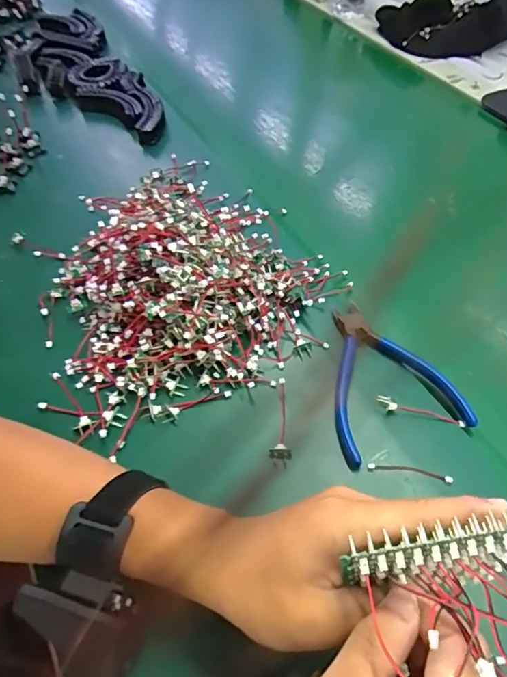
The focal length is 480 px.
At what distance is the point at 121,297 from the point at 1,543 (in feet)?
0.608

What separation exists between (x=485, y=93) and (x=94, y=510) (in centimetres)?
77.5

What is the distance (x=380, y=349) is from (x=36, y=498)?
26.6 cm

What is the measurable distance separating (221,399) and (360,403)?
0.358 ft

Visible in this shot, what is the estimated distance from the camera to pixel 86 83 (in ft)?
2.160

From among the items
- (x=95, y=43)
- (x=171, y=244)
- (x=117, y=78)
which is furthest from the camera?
(x=95, y=43)

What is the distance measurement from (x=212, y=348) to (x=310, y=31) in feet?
3.174

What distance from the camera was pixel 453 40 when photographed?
0.779 meters

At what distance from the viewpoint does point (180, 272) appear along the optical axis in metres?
0.379

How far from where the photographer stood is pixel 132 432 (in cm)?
36.7

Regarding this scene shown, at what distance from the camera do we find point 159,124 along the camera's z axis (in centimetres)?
59.7

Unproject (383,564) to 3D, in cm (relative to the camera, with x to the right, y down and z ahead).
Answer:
(5.4, 9.3, 19.4)

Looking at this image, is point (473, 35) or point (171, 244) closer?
point (171, 244)

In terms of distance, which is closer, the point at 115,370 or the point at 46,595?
the point at 46,595

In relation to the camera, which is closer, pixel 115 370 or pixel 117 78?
pixel 115 370

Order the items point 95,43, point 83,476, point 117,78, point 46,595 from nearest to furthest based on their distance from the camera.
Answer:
point 46,595 → point 83,476 → point 117,78 → point 95,43

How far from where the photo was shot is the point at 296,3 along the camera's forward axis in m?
0.995

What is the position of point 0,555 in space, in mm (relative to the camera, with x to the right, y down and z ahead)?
(-149, 130, 305)

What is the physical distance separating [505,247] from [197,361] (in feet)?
2.033

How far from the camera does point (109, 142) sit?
0.636 m

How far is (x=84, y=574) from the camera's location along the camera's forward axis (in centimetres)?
26.9

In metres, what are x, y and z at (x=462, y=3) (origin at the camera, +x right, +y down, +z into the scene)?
(0.401, -0.638, 0.891)

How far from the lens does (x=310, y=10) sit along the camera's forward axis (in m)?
0.999
